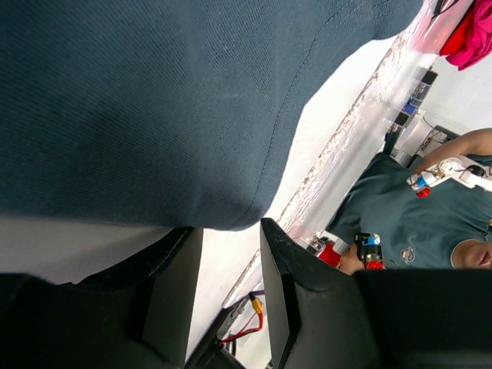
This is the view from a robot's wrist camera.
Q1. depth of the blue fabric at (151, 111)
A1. The blue fabric at (151, 111) lies at roughly 8.2 cm from the camera.

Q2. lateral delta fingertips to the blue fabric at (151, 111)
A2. Measured left/right from the fingertips, the blue fabric at (151, 111) sits 2.0 cm left.

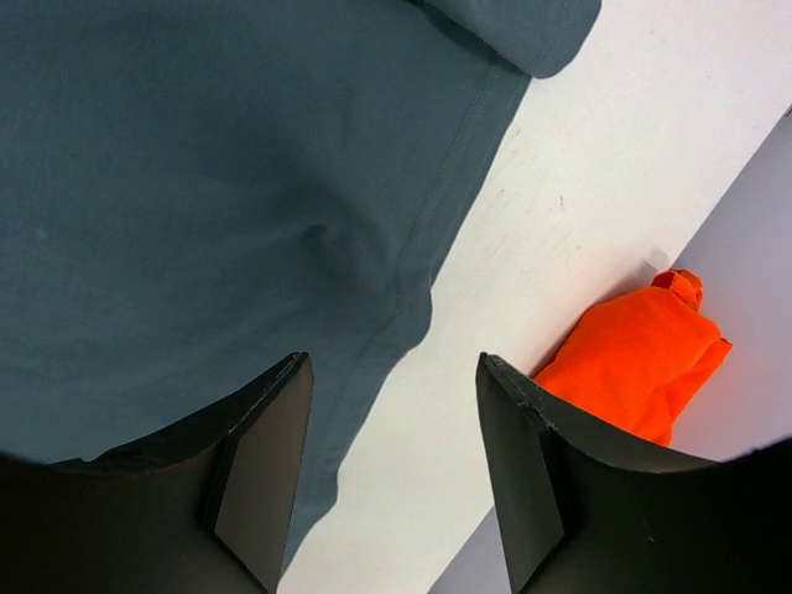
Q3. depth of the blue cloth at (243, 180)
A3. The blue cloth lies at roughly 19.4 cm from the camera.

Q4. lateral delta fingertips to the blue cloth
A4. Measured left/right from the fingertips, the blue cloth sits 6.0 cm left.

